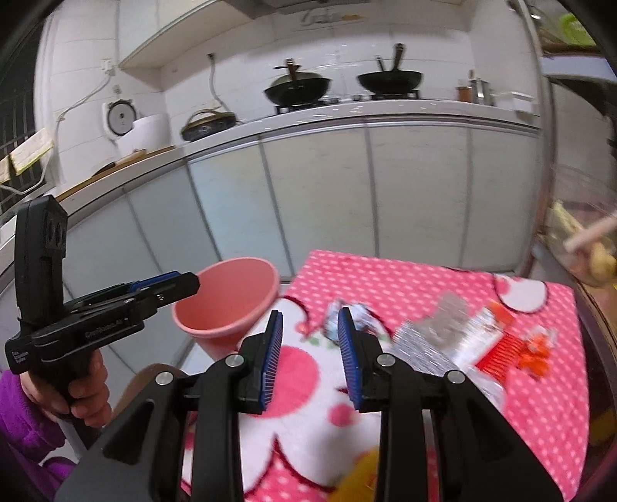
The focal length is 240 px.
Prompt: So which is further, the silver foil bag seen at (432,348) or the crumpled blue-white wrapper seen at (331,320)?
Response: The crumpled blue-white wrapper.

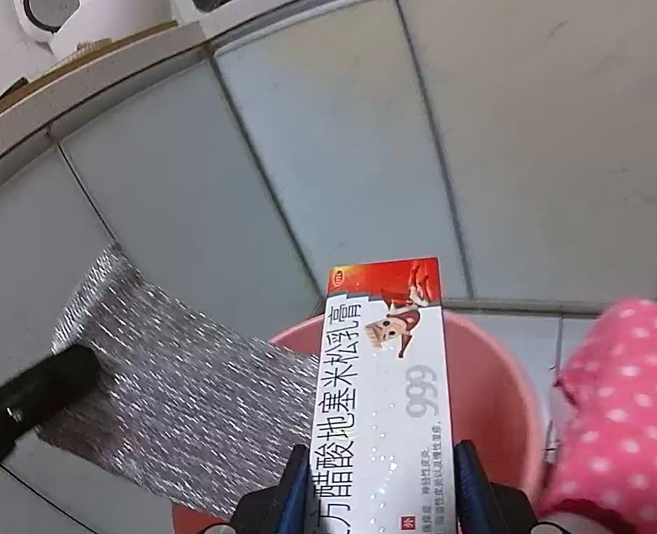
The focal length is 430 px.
Prompt: So which is further, the spot at (287,239) or the long red-and-white cardboard box seen at (388,442)?
Response: The spot at (287,239).

